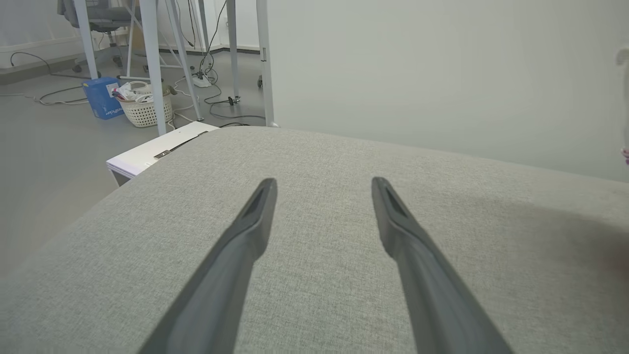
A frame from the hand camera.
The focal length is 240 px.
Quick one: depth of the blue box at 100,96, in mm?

1224

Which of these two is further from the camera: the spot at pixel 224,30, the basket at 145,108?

spot at pixel 224,30

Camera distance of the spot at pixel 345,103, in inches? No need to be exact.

25

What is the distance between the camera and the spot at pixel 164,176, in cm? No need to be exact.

32

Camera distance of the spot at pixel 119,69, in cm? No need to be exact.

205

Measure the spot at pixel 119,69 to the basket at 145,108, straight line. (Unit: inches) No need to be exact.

54

